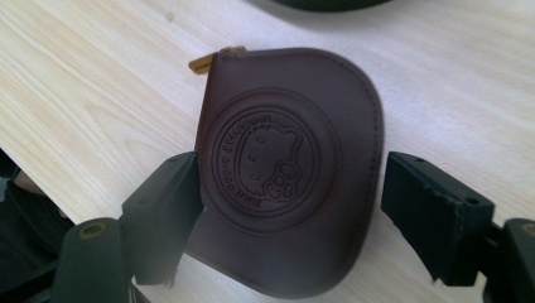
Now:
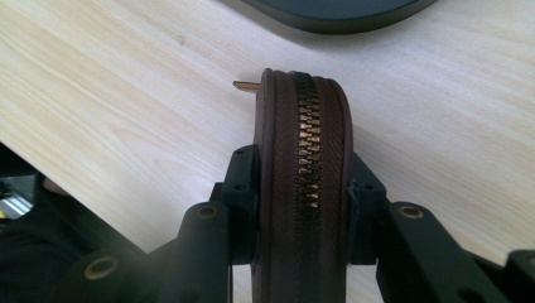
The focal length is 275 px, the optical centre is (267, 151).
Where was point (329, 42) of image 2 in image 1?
[319, 20]
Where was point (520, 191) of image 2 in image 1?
[528, 187]
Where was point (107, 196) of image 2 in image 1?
[68, 180]
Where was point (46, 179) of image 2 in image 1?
[17, 177]
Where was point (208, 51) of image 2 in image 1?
[195, 27]
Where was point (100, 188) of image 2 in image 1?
[62, 171]
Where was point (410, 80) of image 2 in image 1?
[402, 59]
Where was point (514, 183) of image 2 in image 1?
[520, 177]
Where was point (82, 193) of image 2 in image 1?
[42, 176]
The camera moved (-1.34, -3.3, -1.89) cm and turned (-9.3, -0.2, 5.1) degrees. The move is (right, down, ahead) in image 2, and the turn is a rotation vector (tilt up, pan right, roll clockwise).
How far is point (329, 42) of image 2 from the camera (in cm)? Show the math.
Same point in image 1: (319, 20)
Lens distortion: small
Without the rotation = (319, 20) rotated by (9.3, 0.2, -5.1) degrees = (310, -45)
Parallax in y = -45 - 42 = -87 px
Pixels from centre = -45 - 151 = -196 px
Depth = (focal length × move down - pixels from centre × move ahead) / parallax = (275 × (-3.3) - (-196) × (-1.89)) / (-87) = (-907.5 - 370.44) / (-87) = -1277.94 / (-87) = 14.7 cm
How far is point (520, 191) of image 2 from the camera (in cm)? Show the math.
Same point in image 1: (528, 187)
Lens distortion: small
Without the rotation = (528, 187) rotated by (9.3, 0.2, -5.1) degrees = (530, 119)
Parallax in y = 119 - 191 = -72 px
Pixels from centre = 119 - 151 = -32 px
Depth = (focal length × move down - pixels from centre × move ahead) / parallax = (275 × (-3.3) - (-32) × (-1.89)) / (-72) = (-907.5 - 60.48) / (-72) = -967.98 / (-72) = 13.4 cm
